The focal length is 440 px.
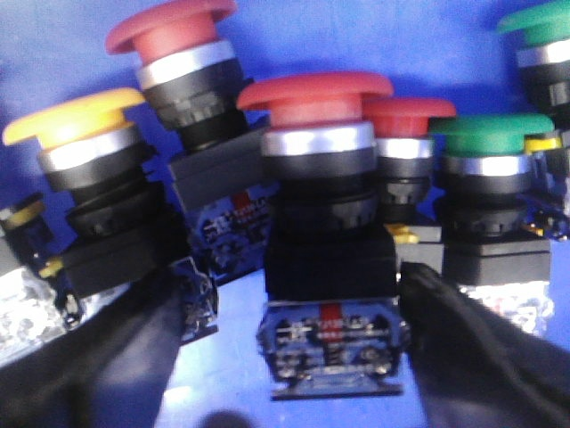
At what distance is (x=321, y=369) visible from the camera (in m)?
0.106

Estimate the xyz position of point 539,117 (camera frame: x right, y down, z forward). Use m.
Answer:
(0.073, -0.022, 0.127)

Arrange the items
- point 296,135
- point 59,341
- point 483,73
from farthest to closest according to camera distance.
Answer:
point 483,73, point 296,135, point 59,341

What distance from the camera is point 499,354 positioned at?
7.1cm

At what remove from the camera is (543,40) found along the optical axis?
0.457 feet

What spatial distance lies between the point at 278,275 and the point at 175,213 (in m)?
0.040

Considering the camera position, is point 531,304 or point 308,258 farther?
point 531,304

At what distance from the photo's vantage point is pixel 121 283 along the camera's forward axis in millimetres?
119

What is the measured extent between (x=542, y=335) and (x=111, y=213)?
141 mm

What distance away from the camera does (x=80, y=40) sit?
13.5 centimetres

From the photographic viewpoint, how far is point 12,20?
13.1cm

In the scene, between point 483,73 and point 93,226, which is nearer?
point 93,226

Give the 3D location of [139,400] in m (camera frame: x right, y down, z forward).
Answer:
(-0.030, 0.042, 0.091)

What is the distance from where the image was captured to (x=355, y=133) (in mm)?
97

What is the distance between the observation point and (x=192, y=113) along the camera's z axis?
0.118 meters

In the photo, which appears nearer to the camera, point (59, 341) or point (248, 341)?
point (59, 341)

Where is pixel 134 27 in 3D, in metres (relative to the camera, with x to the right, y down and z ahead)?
(-0.037, -0.041, 0.109)

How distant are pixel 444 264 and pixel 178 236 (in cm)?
8.5

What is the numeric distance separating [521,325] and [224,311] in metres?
0.099

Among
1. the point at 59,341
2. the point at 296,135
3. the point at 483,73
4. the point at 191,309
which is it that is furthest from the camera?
the point at 483,73

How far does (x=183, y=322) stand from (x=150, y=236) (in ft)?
0.086

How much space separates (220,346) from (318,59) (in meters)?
0.106

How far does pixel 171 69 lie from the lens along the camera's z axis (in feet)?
0.375
